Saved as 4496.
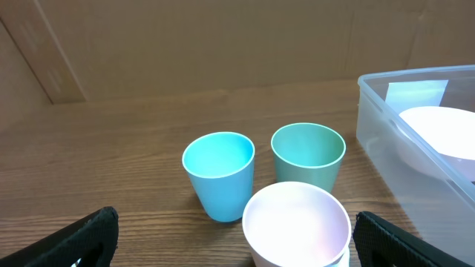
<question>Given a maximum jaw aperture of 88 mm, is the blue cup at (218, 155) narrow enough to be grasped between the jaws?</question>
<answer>Yep.</answer>
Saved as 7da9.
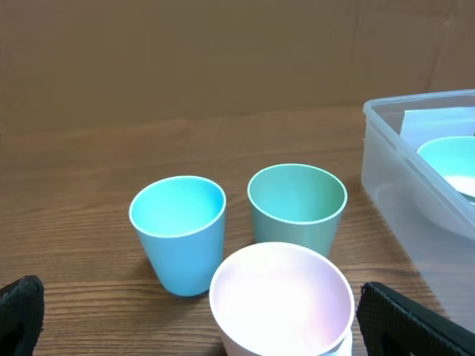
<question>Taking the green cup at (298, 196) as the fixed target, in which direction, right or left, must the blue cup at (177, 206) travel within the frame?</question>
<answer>Right.</answer>
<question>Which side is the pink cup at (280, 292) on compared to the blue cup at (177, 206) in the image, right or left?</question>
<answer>Right.</answer>
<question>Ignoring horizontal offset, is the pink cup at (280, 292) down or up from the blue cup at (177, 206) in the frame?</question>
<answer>Down.</answer>
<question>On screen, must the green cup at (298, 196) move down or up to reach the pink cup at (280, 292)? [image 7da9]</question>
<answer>Down.</answer>
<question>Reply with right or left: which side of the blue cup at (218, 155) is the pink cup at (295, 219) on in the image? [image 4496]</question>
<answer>Right.</answer>
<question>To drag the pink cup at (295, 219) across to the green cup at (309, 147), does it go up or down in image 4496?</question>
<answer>Up.</answer>
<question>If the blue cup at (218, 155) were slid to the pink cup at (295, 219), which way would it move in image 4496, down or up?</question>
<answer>Down.</answer>
